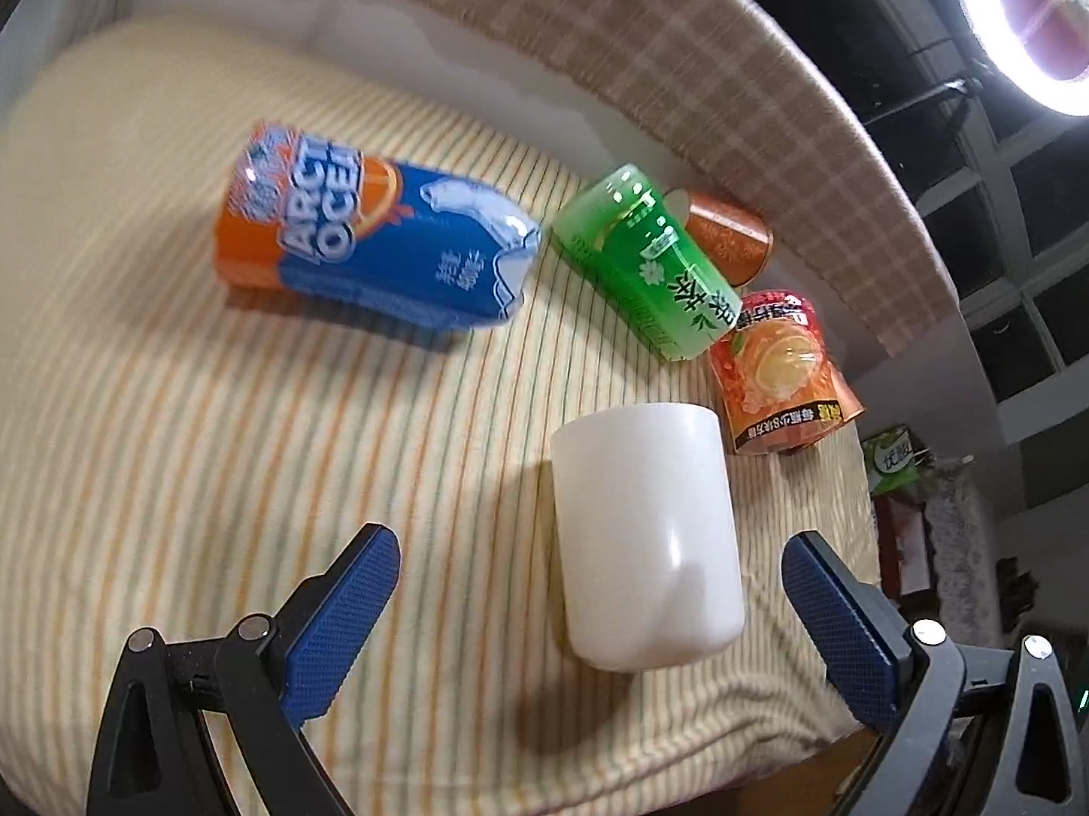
> Relative to the striped cushion at (244, 409), how far left/right, up/down and forward/back is the plain white cup at (644, 521), using the camera's directions?
141 mm to the right, 37 mm down and 17 mm forward
> Is the width of the plain white cup greater than 30 mm? (yes/no)
yes
> Reply with right or left: which side of the green bottle is the striped cushion at (244, 409) on in the image?
left
> With the striped cushion at (244, 409) as the reference, is the green bottle down or up on screen?
up
> would the green bottle travel farther from the camera or closer to it on its way to the striped cushion at (244, 409)?
closer
